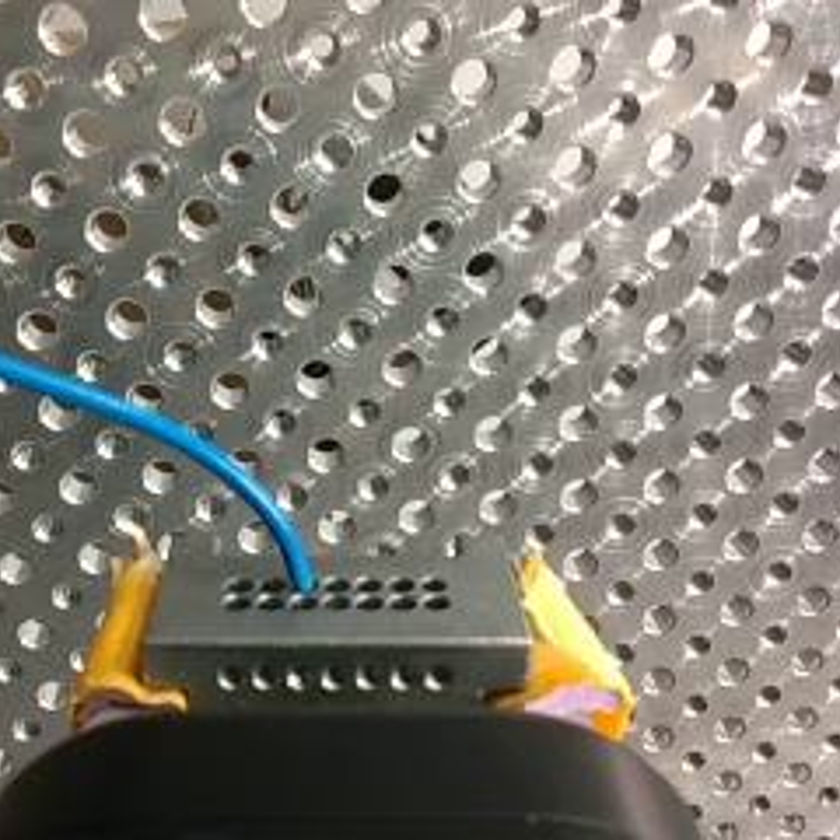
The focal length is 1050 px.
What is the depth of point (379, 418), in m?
0.249
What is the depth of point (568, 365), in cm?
24.4
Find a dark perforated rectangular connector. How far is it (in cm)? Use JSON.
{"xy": [404, 638], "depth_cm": 11.0}
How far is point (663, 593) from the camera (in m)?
0.274
